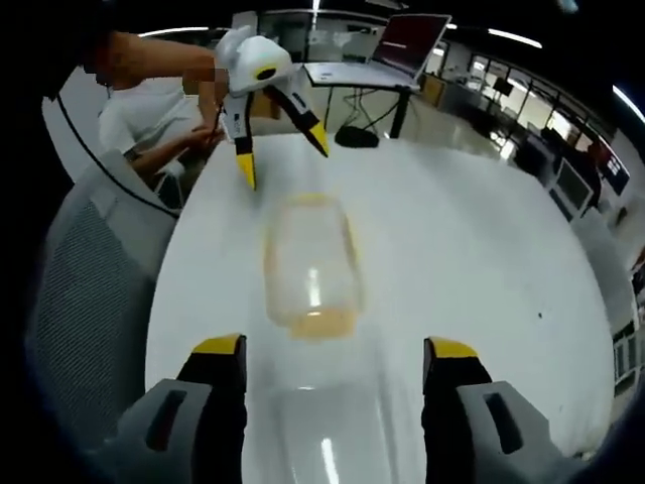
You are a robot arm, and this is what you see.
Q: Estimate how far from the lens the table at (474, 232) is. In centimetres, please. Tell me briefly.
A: From the lens, the table at (474, 232) is about 31.1 centimetres away.
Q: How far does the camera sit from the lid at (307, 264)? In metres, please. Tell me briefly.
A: The distance from the camera to the lid at (307, 264) is 0.250 metres.
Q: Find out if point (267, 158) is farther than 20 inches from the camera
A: no
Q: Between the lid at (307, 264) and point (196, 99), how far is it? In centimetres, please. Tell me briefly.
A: The segment joining point (196, 99) and the lid at (307, 264) has a length of 84.3 centimetres.
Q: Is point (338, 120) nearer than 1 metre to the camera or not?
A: yes
